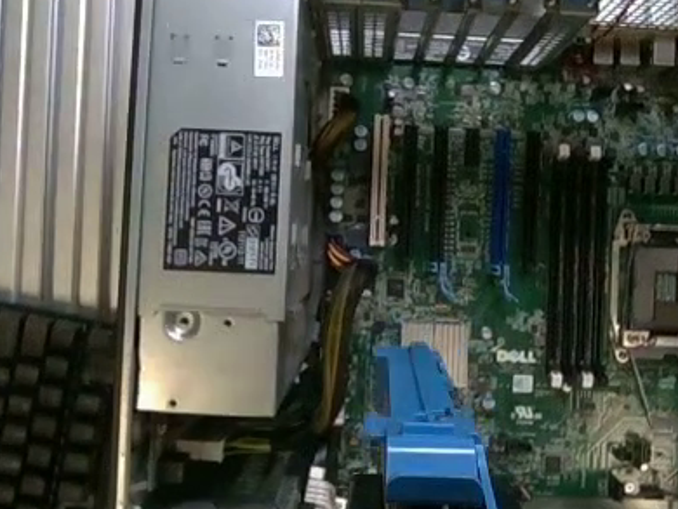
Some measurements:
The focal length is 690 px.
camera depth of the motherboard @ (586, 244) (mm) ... 452
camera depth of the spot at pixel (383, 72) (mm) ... 457
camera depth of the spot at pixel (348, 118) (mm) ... 392
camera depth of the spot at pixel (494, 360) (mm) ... 456
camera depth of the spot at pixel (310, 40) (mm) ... 364
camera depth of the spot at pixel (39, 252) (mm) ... 484
